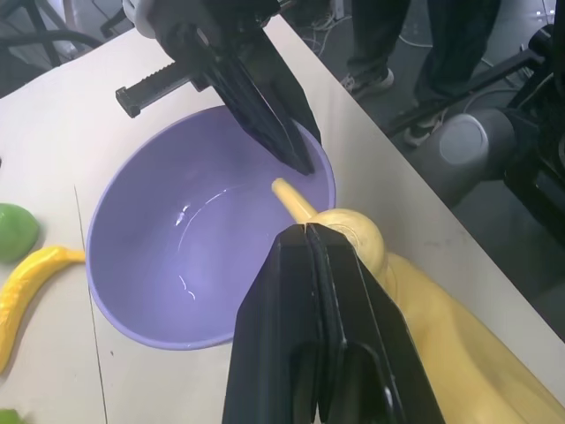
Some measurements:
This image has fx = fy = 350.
[request] How far away does the spot at pixel x=297, y=204 sit from the point where this was shot?
[reply] 13.1 cm.
[request] How far away does the spot at pixel x=60, y=255 sit from the point where this was shot?
[reply] 39.0 cm.
[request] What's the camera depth reading for the spot at pixel x=489, y=116?
[reply] 41.8 cm.
[request] Which has the lower depth value, the spot at pixel x=65, y=220 or the spot at pixel x=169, y=270?
[reply] The spot at pixel x=169, y=270.
[request] Find the distance between the spot at pixel x=101, y=360 and the camera.
[reply] 35.0 cm.
[request] Work out how far the spot at pixel x=430, y=191 is from the camera's viewpoint.
[reply] 34.5 cm.
